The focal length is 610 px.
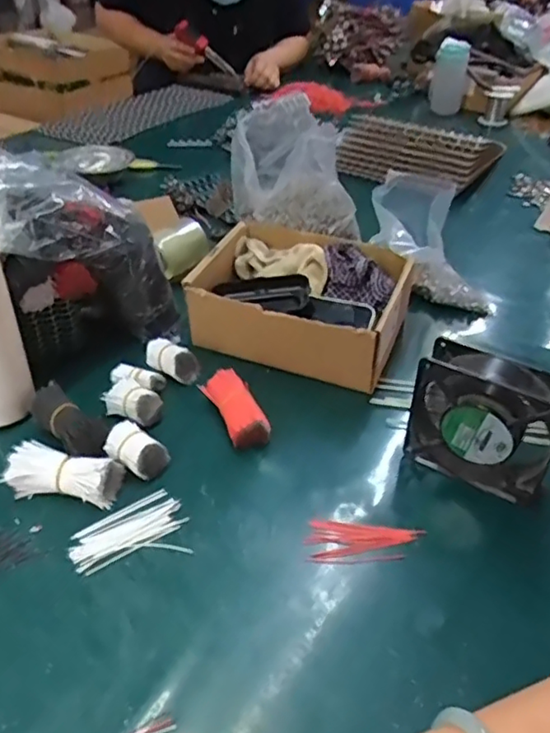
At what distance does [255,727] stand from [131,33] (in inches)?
70.96

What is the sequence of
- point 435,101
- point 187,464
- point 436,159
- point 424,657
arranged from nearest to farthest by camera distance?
1. point 424,657
2. point 187,464
3. point 436,159
4. point 435,101

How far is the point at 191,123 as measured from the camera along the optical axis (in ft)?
4.40

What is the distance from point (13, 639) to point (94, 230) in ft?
1.22

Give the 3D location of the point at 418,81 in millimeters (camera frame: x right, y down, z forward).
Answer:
(433, -859, 1832)

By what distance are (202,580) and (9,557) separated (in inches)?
6.12

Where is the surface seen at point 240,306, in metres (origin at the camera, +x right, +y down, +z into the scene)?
(-0.036, -0.062, 0.629)

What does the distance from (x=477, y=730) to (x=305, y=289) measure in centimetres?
45.3

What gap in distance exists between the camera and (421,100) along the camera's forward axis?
5.493 feet

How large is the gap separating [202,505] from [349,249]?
0.35m

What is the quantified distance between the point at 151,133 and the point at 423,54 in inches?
35.04

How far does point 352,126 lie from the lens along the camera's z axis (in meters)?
1.19

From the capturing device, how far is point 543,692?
344 mm

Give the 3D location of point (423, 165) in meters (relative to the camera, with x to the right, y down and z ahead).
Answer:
(0.272, -0.366, 1.112)

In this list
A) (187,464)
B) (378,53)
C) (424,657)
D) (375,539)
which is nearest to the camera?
(424,657)

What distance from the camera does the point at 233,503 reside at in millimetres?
530

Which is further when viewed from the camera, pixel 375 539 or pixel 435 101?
pixel 435 101

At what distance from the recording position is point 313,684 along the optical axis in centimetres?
41.1

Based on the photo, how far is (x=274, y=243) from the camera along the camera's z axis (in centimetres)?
76.4

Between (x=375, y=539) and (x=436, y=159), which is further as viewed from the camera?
(x=436, y=159)

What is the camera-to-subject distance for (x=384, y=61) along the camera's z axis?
188.2cm

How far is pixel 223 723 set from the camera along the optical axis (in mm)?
389

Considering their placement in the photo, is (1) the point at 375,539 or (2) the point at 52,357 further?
(2) the point at 52,357
